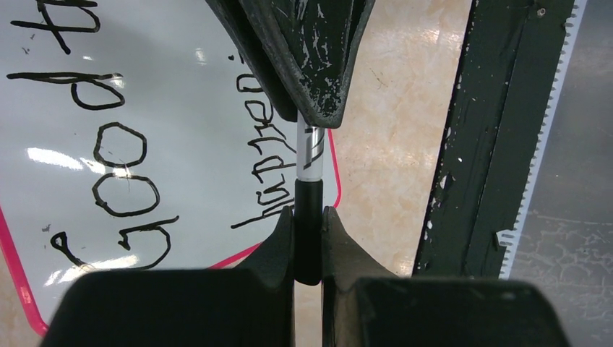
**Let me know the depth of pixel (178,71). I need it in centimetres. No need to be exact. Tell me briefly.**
Looking through the camera, pixel (178,71) is about 25 centimetres away.

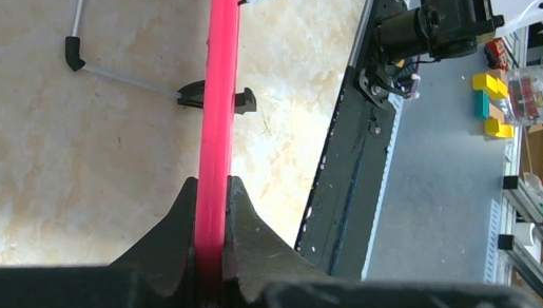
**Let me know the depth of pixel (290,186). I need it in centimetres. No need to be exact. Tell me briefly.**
Looking through the camera, pixel (290,186) is about 50 centimetres away.

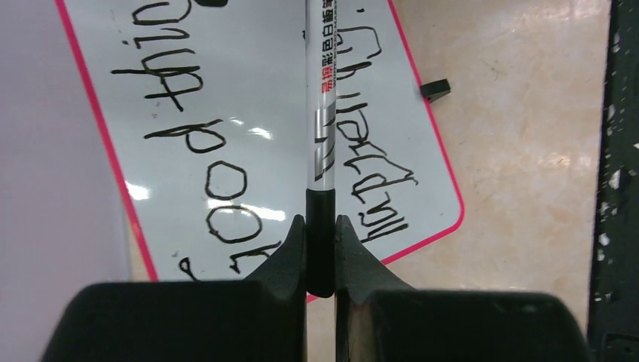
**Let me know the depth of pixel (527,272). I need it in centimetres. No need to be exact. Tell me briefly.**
Looking through the camera, pixel (527,272) is about 36 centimetres away.

